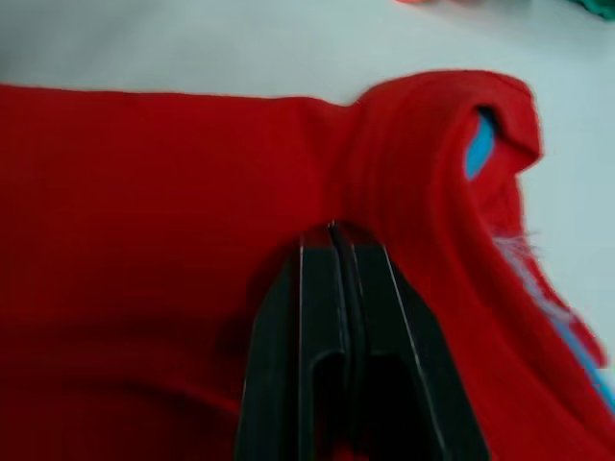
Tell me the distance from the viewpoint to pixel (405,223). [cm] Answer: 10.1
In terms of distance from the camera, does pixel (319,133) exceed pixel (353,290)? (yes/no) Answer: yes
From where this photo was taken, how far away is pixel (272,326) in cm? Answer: 6.1
